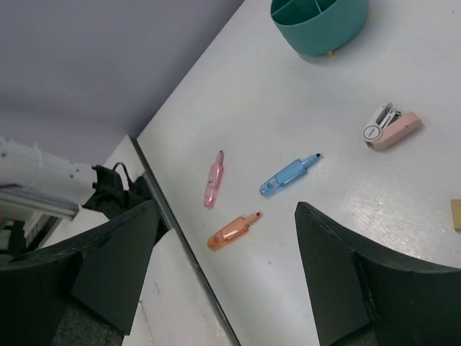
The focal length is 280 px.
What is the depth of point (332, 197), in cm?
40.3
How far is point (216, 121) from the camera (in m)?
0.622
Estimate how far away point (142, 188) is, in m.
0.681
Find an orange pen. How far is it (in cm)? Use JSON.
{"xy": [238, 227], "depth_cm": 47.1}
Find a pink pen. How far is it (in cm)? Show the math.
Pixel: (215, 176)
Endpoints: (208, 207), (220, 150)
Size in the image = sqrt((220 - 208)^2 + (207 - 150)^2) = 58 px
Real size ≈ 11.8 cm
Distance from the camera = focal length * real size / size in the image = 280 * 11.8 / 58 = 57.0 cm
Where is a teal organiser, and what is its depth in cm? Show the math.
Pixel: (315, 27)
Endpoints: (278, 27), (360, 27)
Size in the image = 360 - 278 = 82 px
Real size ≈ 13.2 cm
Distance from the camera = focal length * real size / size in the image = 280 * 13.2 / 82 = 45.1 cm
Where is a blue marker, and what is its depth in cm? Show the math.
Pixel: (297, 169)
Endpoints: (261, 193), (319, 153)
Size in the image = sqrt((319 - 261)^2 + (193 - 153)^2) = 70 px
Real size ≈ 11.2 cm
Distance from the camera = focal length * real size / size in the image = 280 * 11.2 / 70 = 44.8 cm
